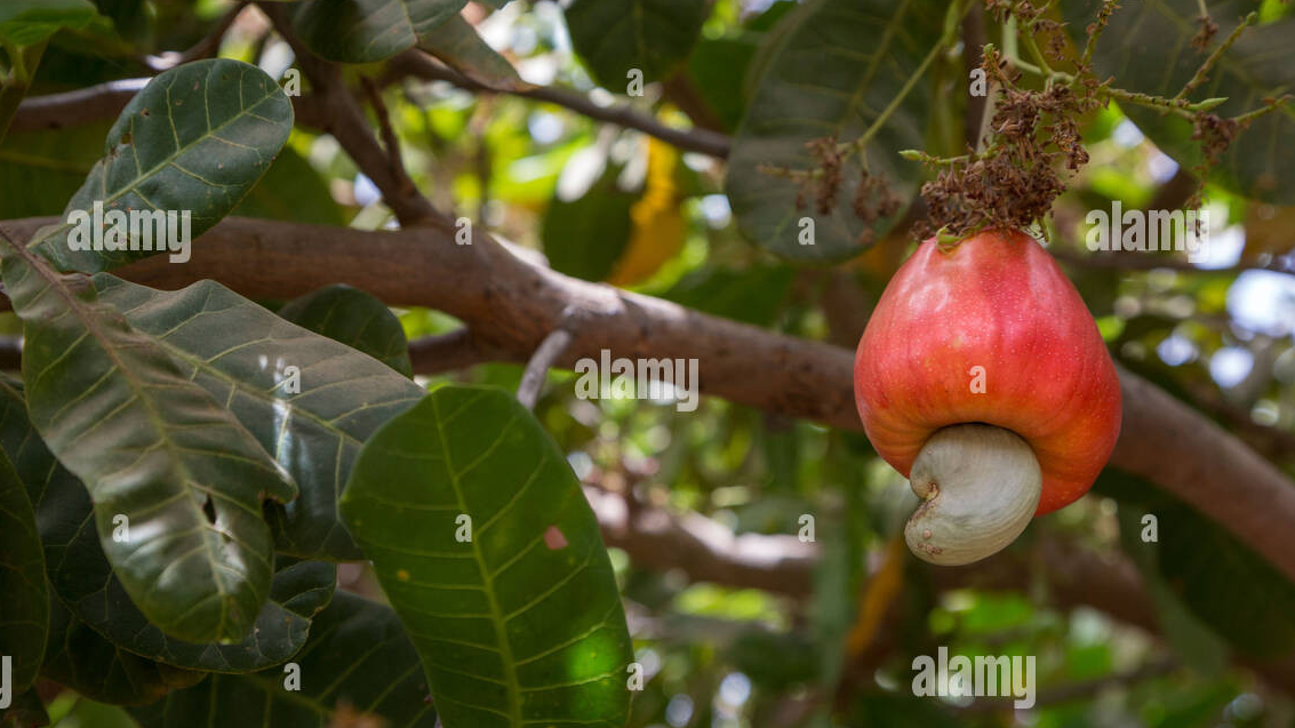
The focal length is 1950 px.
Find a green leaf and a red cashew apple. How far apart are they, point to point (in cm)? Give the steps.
Green leaf: pixel (498, 596), depth ≈ 46.6 cm
Red cashew apple: pixel (984, 391), depth ≈ 47.9 cm
Gap across the image ≈ 12.8 cm
Depth gap = 47.9 − 46.6 = 1.3 cm
Distance = √(gap across the image² + depth gap²) = √(12.8² + 1.3²) = 12.9 cm
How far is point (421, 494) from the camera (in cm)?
44.7
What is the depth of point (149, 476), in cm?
44.3
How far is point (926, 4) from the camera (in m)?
0.679
